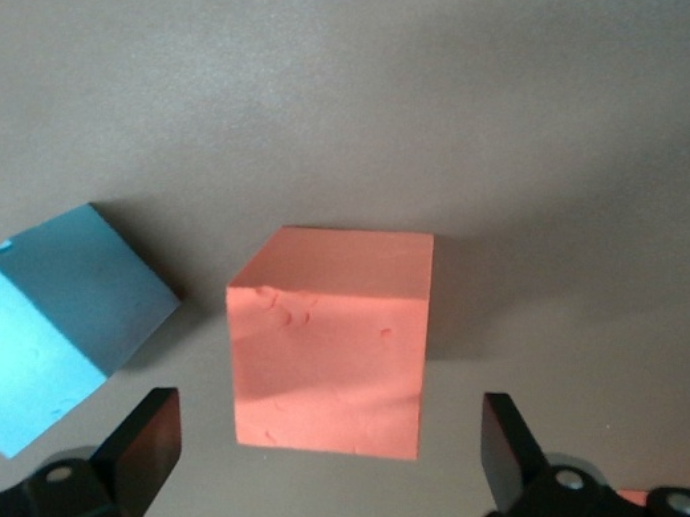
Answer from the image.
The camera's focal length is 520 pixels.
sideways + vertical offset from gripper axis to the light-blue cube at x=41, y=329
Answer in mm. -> Left by 97 mm, then up by 26 mm
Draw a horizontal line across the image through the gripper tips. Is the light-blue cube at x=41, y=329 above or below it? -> Above
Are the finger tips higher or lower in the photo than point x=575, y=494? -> Higher
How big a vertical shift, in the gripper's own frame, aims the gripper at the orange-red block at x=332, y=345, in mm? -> Up by 26 mm
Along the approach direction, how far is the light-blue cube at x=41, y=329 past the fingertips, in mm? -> Roughly 8 mm
